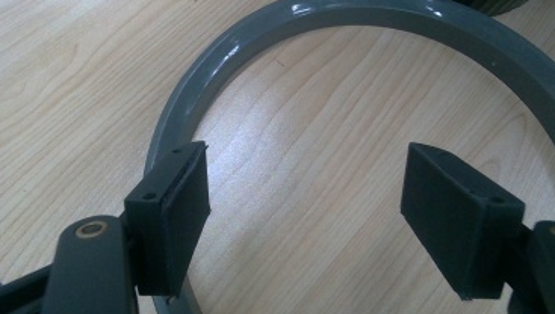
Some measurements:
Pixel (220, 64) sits 18.5 cm from the camera.
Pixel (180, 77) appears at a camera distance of 19.6 cm.
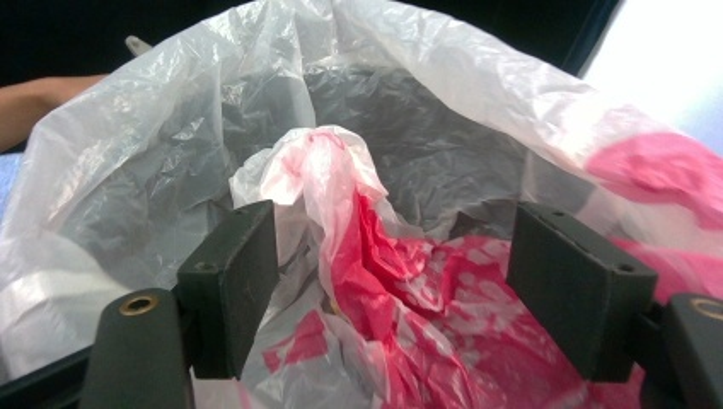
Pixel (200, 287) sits 6.8 cm from the camera.
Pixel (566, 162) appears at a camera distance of 13.7 cm.
